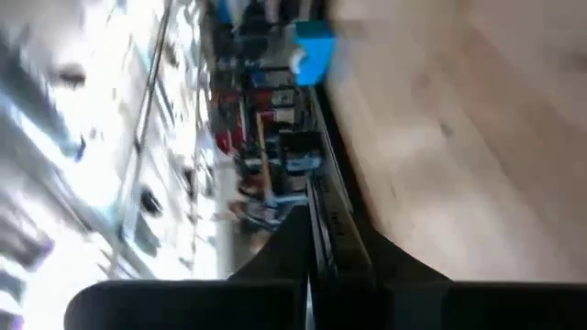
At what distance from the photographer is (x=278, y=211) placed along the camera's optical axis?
3473 mm

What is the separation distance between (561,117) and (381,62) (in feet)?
0.693

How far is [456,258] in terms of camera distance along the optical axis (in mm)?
241

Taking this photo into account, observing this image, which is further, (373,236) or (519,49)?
(519,49)

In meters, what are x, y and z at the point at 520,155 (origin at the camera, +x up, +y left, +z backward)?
(0.007, -0.132, -0.173)

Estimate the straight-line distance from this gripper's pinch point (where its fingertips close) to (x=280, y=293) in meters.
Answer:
0.076

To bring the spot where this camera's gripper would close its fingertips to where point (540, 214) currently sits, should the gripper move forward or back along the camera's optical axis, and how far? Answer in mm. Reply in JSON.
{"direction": "forward", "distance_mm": 54}

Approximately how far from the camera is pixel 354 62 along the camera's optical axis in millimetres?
413

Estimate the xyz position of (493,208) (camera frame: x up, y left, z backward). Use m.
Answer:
(-0.027, -0.132, -0.196)

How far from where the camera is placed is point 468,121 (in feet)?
0.693

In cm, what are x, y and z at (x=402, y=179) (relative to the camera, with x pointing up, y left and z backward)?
(-1.2, -11.4, -31.7)

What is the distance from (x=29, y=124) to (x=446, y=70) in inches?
118.37

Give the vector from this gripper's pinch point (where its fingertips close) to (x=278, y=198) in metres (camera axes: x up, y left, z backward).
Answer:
(-0.325, 0.201, -3.223)

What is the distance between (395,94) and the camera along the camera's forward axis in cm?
30.8

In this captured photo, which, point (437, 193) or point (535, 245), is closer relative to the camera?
point (535, 245)

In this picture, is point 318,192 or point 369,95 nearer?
point 318,192

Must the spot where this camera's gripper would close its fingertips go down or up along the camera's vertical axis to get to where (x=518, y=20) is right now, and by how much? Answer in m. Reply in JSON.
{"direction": "up", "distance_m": 0.101}

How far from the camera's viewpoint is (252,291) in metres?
0.035

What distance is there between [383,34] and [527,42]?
17.8cm

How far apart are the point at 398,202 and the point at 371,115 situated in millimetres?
115

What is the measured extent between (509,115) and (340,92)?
327 millimetres

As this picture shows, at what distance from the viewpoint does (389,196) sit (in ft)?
1.158

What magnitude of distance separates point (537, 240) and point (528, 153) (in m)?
0.050

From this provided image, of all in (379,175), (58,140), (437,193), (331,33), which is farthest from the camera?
(58,140)

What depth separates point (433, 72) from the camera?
24.4cm

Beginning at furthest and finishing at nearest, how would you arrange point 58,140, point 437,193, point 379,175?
1. point 58,140
2. point 379,175
3. point 437,193

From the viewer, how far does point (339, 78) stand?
48.4cm
